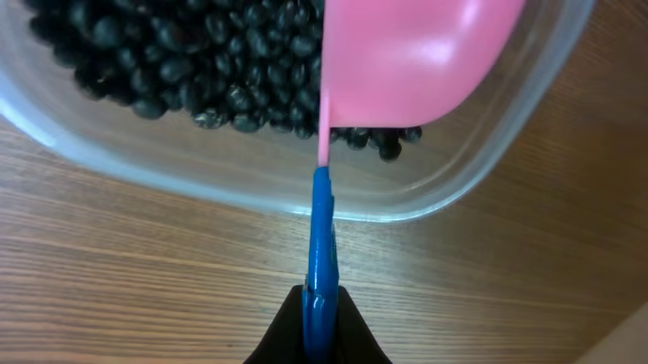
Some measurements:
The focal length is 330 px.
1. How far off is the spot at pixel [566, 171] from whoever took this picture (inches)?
Roughly 9.3 inches from the viewpoint.
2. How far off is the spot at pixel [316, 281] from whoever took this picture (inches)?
Roughly 2.8 inches from the viewpoint.
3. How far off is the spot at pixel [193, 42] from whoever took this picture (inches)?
Roughly 4.2 inches from the viewpoint.
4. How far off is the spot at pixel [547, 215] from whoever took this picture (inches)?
Roughly 10.2 inches from the viewpoint.
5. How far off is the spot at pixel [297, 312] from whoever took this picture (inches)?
Roughly 2.9 inches from the viewpoint.
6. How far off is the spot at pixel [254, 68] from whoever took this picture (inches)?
Roughly 4.9 inches from the viewpoint.
